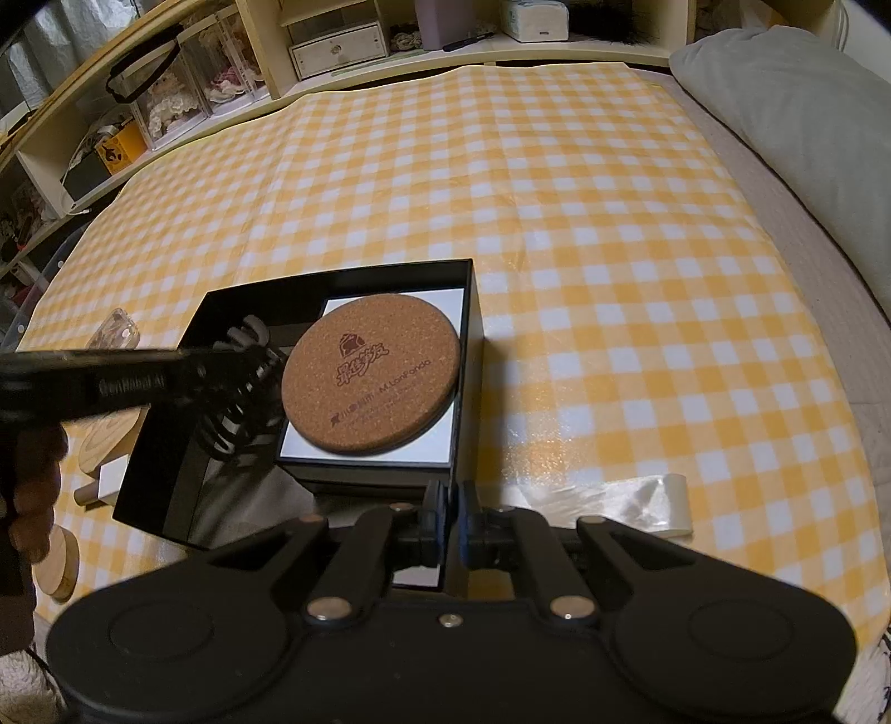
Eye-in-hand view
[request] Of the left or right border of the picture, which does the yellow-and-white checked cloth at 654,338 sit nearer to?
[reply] right
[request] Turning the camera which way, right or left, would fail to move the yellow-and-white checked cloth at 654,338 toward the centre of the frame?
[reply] left
